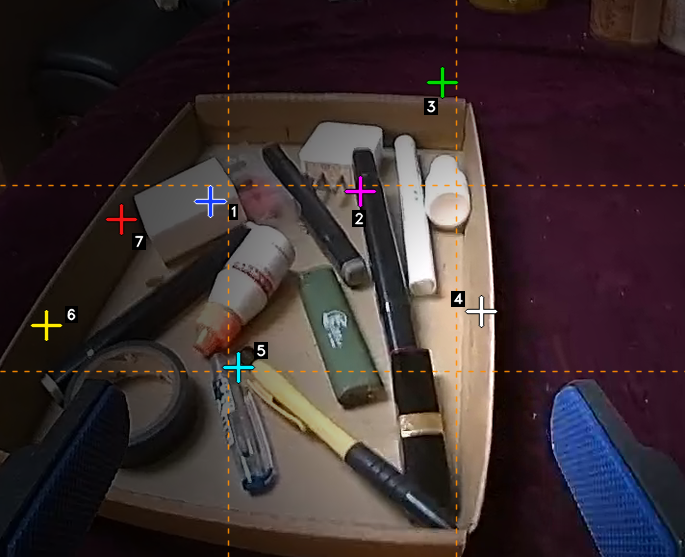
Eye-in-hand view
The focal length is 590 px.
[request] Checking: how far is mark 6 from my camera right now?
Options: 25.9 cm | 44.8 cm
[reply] 25.9 cm
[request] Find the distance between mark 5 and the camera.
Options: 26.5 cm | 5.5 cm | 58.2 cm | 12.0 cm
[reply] 26.5 cm
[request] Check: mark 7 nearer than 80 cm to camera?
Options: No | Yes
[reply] Yes
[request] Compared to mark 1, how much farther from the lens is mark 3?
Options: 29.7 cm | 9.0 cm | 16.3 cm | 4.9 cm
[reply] 16.3 cm
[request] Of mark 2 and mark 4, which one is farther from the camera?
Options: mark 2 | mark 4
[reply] mark 2
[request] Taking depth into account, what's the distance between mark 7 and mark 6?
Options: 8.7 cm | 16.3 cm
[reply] 8.7 cm
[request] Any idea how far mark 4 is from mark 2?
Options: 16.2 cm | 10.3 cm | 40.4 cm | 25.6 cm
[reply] 10.3 cm
